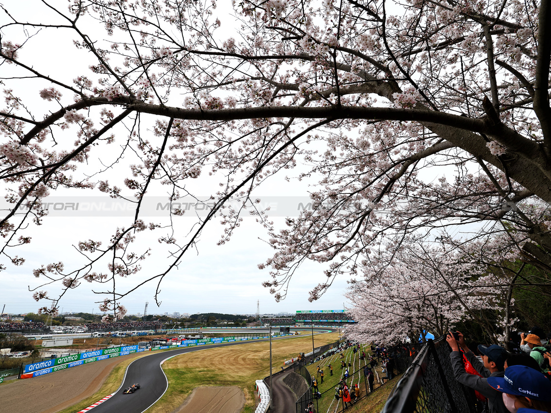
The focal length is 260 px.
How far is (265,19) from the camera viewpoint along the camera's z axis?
3.03m

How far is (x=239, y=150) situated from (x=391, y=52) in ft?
14.1

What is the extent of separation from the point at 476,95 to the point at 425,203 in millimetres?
1905

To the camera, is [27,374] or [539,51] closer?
[539,51]

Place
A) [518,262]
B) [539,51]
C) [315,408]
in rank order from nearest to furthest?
[539,51] → [518,262] → [315,408]

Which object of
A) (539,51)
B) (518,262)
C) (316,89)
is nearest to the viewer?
(539,51)

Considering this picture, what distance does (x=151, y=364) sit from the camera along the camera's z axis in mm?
32730

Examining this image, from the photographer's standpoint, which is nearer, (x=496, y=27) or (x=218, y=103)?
(x=218, y=103)

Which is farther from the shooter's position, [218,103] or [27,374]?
[27,374]

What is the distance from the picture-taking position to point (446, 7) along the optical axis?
11.2 feet

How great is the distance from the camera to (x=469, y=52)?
4093 mm

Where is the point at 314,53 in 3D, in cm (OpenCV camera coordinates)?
(51, -195, 330)

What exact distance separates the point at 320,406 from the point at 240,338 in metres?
61.9

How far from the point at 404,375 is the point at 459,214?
379 centimetres

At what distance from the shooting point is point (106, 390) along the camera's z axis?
2322cm

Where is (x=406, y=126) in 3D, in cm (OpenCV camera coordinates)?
(264, -162, 511)

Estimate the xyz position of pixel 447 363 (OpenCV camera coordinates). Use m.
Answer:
(2.45, 2.23, 3.58)

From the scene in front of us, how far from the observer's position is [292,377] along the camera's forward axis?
23767 mm

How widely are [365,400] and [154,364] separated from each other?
2975 cm

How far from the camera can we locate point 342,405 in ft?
43.5

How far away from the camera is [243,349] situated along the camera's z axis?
4800 centimetres

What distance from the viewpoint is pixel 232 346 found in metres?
52.8

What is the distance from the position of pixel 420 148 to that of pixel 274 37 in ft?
14.2
